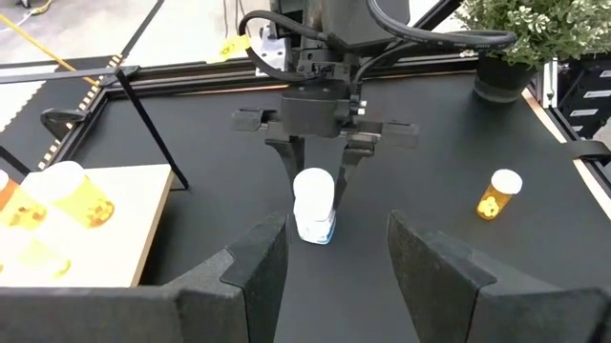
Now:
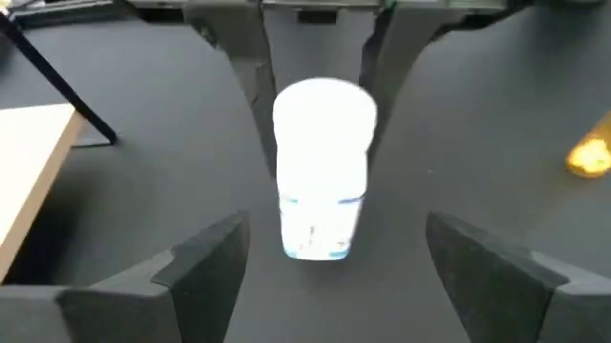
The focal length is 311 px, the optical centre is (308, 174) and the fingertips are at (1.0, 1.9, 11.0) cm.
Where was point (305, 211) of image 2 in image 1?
[311, 233]
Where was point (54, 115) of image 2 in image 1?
[159, 173]
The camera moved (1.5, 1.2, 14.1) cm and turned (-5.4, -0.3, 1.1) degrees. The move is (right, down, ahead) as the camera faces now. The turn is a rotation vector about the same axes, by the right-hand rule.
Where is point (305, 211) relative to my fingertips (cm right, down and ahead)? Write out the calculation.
Match in image 1: (311, 233)
Lens distortion: small
Corrected for the turn = (311, 233) rotated by (5.4, 0.3, -1.1) degrees = (313, 203)
Shift in x = 313 − 305 = 8 px, too small to triangulate
Estimated depth ≈ 12.1 cm
Right of the camera = (x − centre x) × depth / focal length = (305 − 308) × 12.1 / 311 = -0.1 cm
Down from the camera = (y − centre y) × depth / focal length = (211 − 174) × 12.1 / 311 = 1.4 cm
Offset = (right, down, depth) − fingertips = (-0.1, 1.4, 12.1) − (1.0, 1.9, 11.0) = (-1.1, -0.5, 1.1) cm
Is that point where the fingertips would close? maybe
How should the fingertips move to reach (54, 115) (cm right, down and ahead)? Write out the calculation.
Match in image 1: (159, 173)
Lens distortion: small
Corrected for the turn = (159, 173) rotated by (5.4, 0.3, -1.1) degrees = (160, 146)
Shift in x = 160 − 54 = 106 px
Pixels from centre = 160 − 308 = -148 px
Depth = (focal length × move right − pixels from centre × move ahead) / shift = (311 × 1.5 − (-148) × 14.1) / 106 = (466.5 − (-2086.8)) / 106 = 2553.3 / 106 = 24.1 cm
Right of the camera ≈ -19.9 cm
Down from the camera ≈ -4.7 cm
Offset = (right, down, depth) − fingertips = (-19.9, -4.7, 24.1) − (1.0, 1.9, 11.0) = (-20.9, -6.6, 13.1) cm
Is that point where the fingertips would close? no
